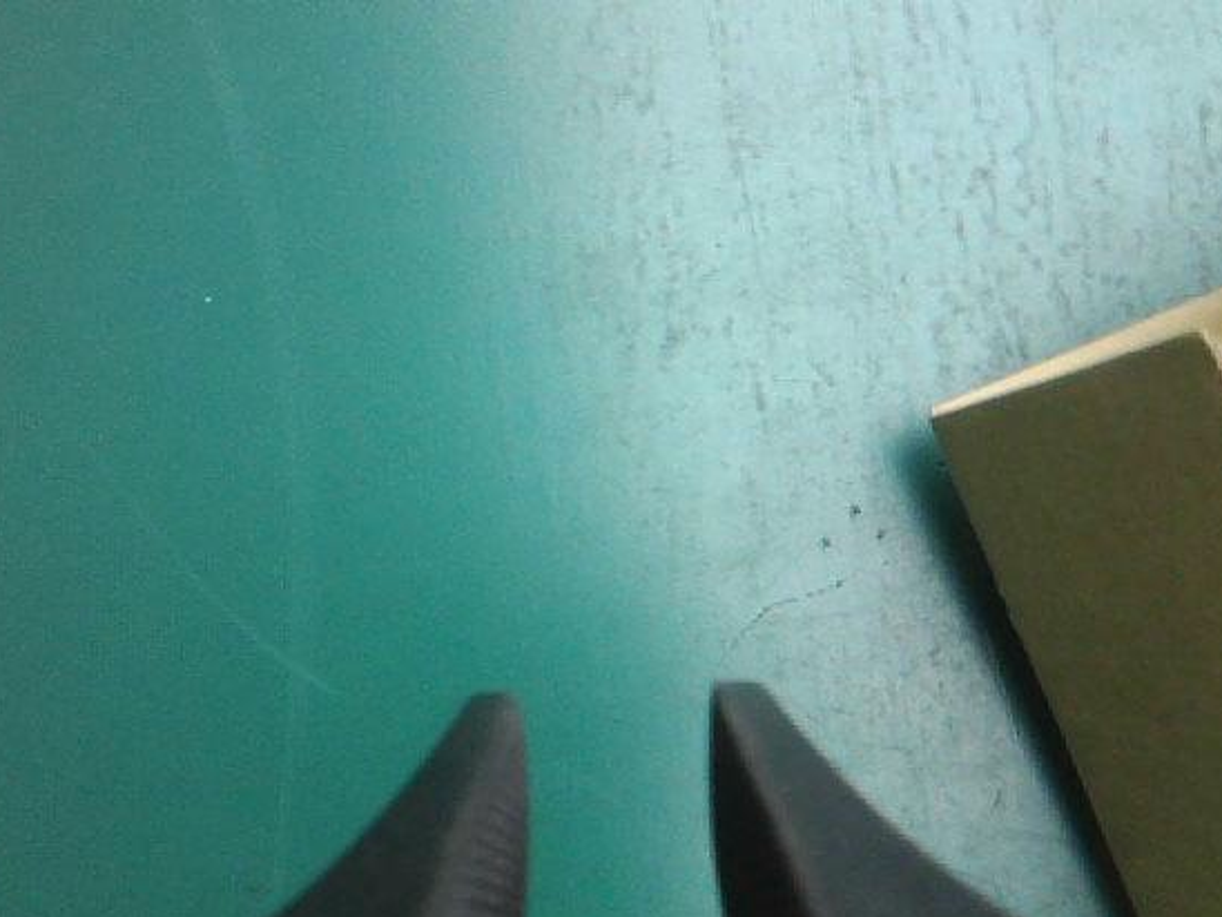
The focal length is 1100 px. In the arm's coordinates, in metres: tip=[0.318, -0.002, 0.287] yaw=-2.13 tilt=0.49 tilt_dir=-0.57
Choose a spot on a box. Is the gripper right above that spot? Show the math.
Box: pixel (1171, 648)
Going straight down, the gripper lands at: (608, 670)
Offset right in the picture ≈ 0.139 m
Offset up in the picture ≈ 0.006 m
Picture right, in the arm's axes = (cos(yaw), sin(yaw)) = (cos(-2.13), sin(-2.13)) = (-0.531, -0.848)
Picture up, in the arm's axes = (-sin(yaw), cos(yaw)) = (0.848, -0.531)
Move = offset right · picture right + offset up · picture up = 0.139 · (-0.531, -0.848) + 0.006 · (0.848, -0.531) = (-0.069, -0.121) m
Goal = tip + move = (0.318, -0.002) + (-0.069, -0.121) = (0.249, -0.123) m
Distance to move = √((-0.069)² + (-0.121)²) = 0.139 m
Lined up (within 0.02 m)? 0.139 ≥ 0.02, so no
